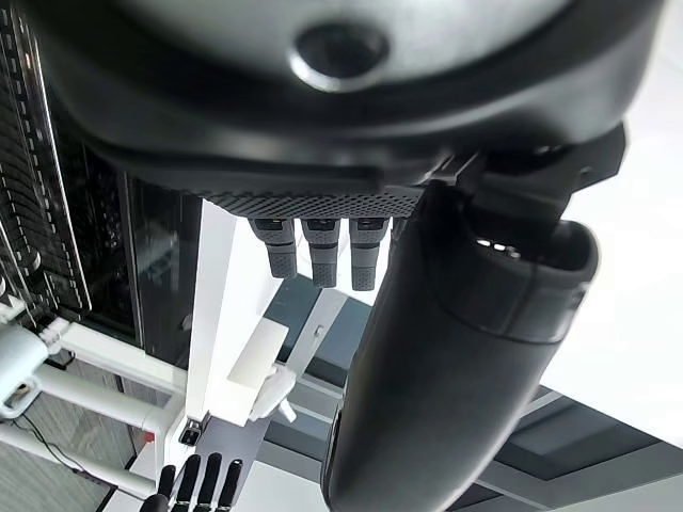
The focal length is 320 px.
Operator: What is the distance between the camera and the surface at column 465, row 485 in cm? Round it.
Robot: 8
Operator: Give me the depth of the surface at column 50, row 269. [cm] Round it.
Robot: 56
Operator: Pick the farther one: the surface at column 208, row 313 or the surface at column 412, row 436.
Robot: surface at column 208, row 313
